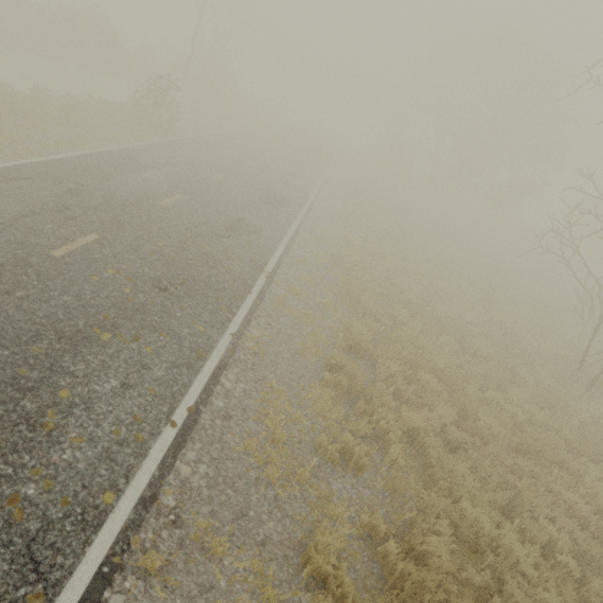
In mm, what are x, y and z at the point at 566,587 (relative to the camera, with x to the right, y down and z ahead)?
(3594, 3959, 7090)

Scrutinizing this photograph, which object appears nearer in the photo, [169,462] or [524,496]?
[169,462]

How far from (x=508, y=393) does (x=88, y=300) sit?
10.0 meters

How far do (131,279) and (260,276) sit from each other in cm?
390

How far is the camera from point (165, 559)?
482 centimetres

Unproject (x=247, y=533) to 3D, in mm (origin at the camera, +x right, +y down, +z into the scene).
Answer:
(-681, 2779, 5593)

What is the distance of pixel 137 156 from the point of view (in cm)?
1623

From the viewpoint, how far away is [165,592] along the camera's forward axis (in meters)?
4.56

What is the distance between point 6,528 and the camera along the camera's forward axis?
4083mm

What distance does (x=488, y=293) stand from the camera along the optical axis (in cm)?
2083

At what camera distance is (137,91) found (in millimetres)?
21355

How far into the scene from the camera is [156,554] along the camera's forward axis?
4.55 meters

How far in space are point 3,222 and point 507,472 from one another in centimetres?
1074

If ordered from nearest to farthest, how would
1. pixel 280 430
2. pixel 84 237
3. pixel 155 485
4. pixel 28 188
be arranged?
pixel 155 485 → pixel 280 430 → pixel 84 237 → pixel 28 188

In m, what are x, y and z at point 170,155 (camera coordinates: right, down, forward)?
(-5.43, -6.05, 18.32)

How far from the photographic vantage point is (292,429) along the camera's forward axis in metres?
7.60

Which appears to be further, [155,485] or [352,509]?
[352,509]

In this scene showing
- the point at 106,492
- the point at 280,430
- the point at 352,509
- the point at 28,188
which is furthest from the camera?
the point at 28,188

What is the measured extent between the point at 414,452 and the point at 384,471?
1.28 meters

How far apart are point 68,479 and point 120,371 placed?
1960 millimetres

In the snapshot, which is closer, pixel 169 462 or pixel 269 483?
pixel 169 462
